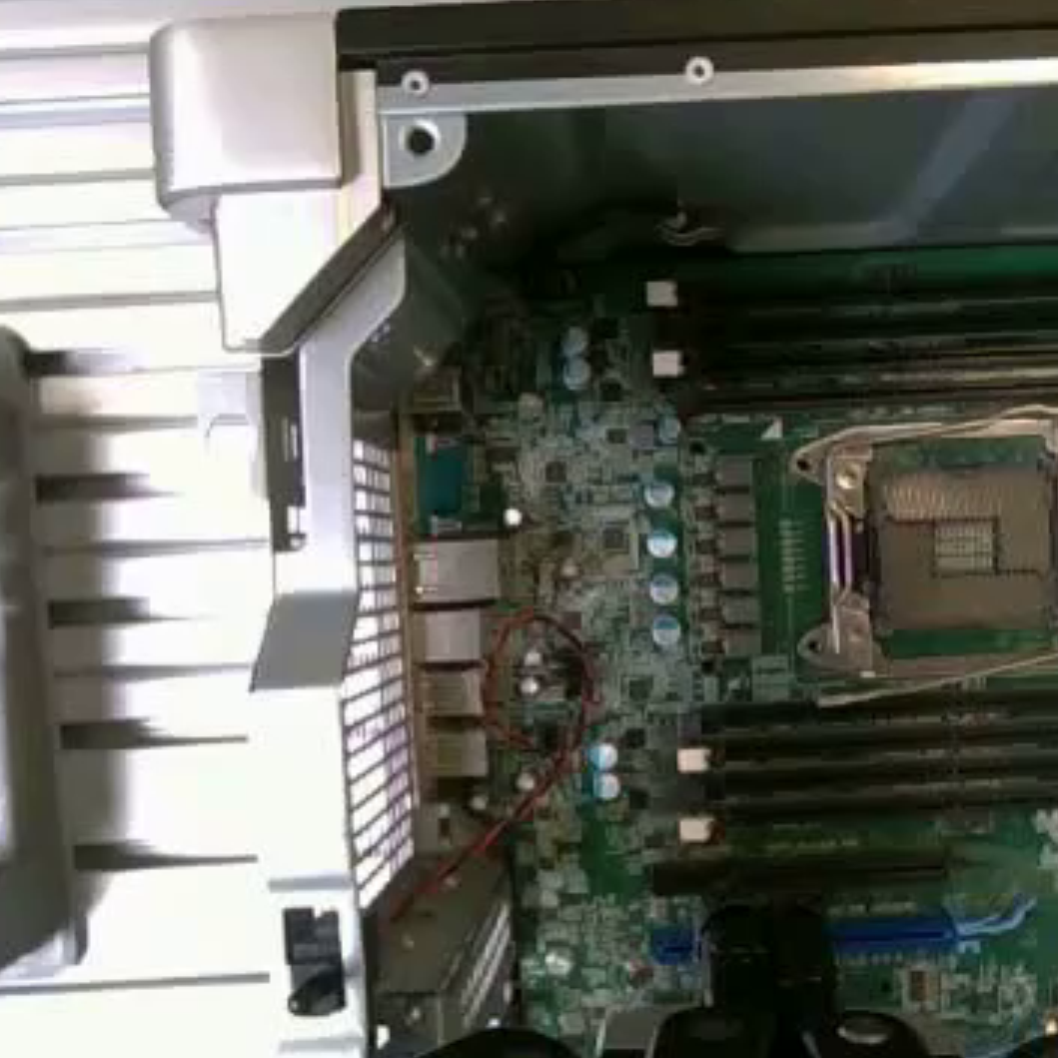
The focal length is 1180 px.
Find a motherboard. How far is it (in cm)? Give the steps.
Pixel: (873, 582)
Opposite edges: (904, 251), (929, 1024)
Size in pixels = √((929 - 904)² + (1024 - 251)²) = 773 px
True size ≈ 23.6 cm
Distance = focal length · true size / size in pixels = 1180 · 23.6 / 773 = 36.0 cm
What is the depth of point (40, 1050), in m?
0.379
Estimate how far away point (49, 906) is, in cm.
37.0
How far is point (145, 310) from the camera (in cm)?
37.2
